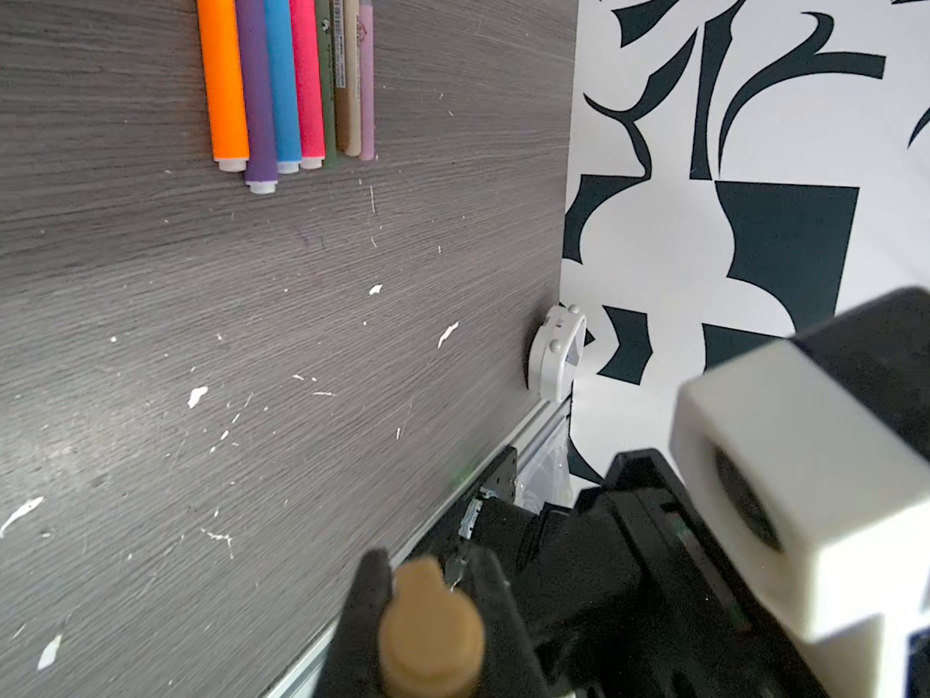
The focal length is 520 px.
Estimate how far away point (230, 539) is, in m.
0.281
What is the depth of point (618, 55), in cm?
64.9
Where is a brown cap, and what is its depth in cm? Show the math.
Location: (431, 640)
Endpoints: (379, 658), (482, 658)
Span in the image = 482 - 379 = 103 px
Real span ~ 1.2 cm
Depth = focal length * real span / span in the image = 520 * 1.2 / 103 = 6.1 cm
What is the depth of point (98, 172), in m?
0.202
